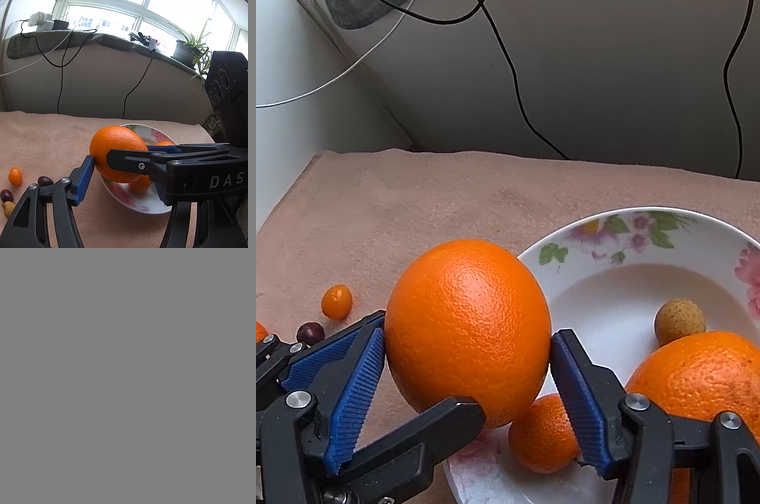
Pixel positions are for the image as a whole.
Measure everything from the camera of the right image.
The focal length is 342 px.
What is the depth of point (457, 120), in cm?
46.5
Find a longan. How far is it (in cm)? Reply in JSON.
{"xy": [681, 320], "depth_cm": 12.4}
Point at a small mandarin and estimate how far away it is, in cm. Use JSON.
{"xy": [543, 434], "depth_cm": 11.9}
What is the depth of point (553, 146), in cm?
41.2
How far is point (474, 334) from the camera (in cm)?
9.9
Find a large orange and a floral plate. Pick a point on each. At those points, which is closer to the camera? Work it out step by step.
Large orange: pixel (467, 331), depth ≈ 10.0 cm
Floral plate: pixel (606, 284), depth ≈ 16.2 cm
Compare the depths: 10.0 < 16.2
Closer to the camera: large orange
